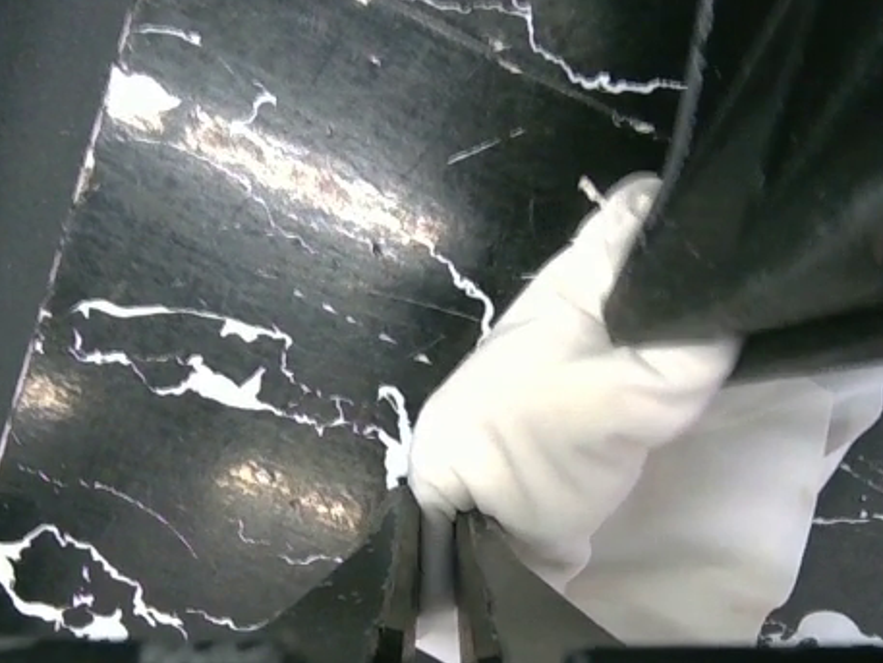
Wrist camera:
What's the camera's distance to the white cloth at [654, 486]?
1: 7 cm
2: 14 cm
2

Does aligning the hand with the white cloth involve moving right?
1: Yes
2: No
1

